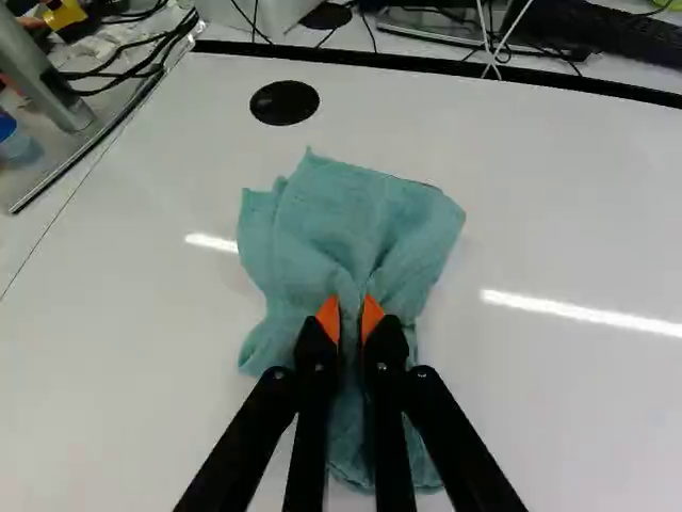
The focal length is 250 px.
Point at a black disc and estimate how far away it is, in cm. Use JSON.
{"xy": [282, 104], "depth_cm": 32.6}
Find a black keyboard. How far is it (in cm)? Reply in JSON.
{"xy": [577, 21], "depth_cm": 34.6}
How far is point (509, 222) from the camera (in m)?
0.250
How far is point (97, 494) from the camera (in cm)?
15.9
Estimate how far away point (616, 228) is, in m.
0.245
